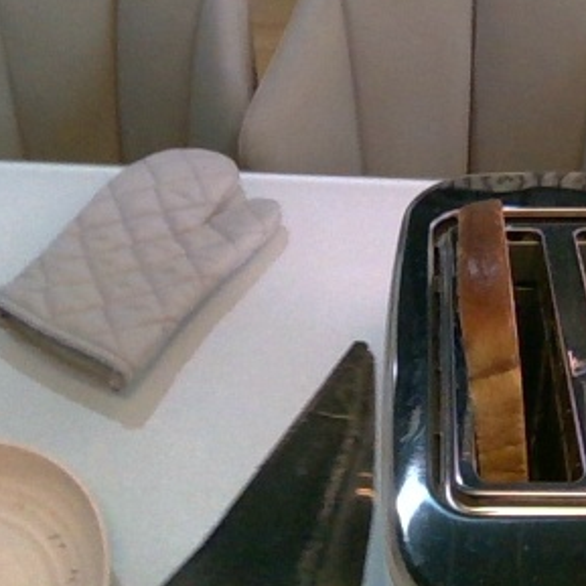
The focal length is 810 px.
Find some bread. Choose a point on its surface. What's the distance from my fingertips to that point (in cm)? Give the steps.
Where the fingertips would meet: pixel (476, 374), depth: about 10.0 cm
Bread: pixel (487, 321), depth: about 28.7 cm
Ahead = object depth - fingertip depth = 28.7 - 10.0 = 18.7 cm
Right of the fingertips: about 1.8 cm
Down from the fingertips: about 2.3 cm
Straight-line distance = sqrt(ahead^2 + right^2 + down^2) = sqrt(18.7^2 + 1.8^2 + 2.3^2) = 18.9 cm
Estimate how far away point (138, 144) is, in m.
1.017
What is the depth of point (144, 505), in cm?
47.4
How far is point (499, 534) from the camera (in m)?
0.250
